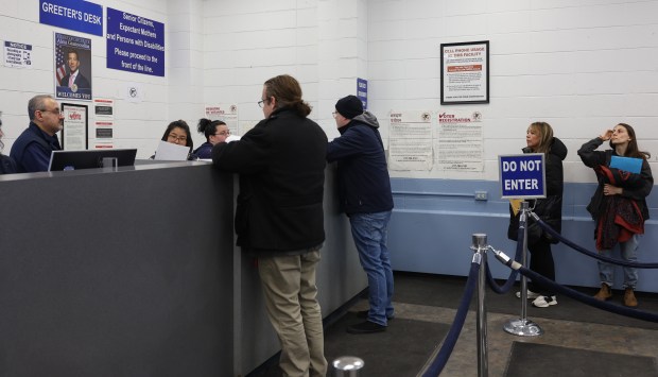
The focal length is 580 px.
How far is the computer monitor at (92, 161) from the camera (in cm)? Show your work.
Edge pixels: (49, 161), (135, 158)
Real size ≈ 38.5 cm
Size in the image = √((135 − 49)² + (161 − 158)²) = 86 px
Distance from the camera = focal length × real size ÷ size in the image = 580 × 38.5 ÷ 86 = 259.7 cm
